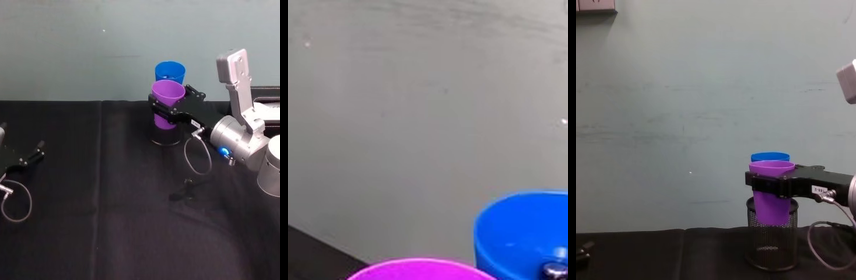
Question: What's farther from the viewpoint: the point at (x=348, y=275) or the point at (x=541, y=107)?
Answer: the point at (x=541, y=107)

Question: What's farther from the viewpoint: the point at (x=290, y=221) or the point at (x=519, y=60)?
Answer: the point at (x=290, y=221)

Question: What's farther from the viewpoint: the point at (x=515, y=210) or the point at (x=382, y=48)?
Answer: the point at (x=382, y=48)

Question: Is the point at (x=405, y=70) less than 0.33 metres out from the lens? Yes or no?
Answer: no

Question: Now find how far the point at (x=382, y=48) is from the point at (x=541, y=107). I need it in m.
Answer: 0.232 metres

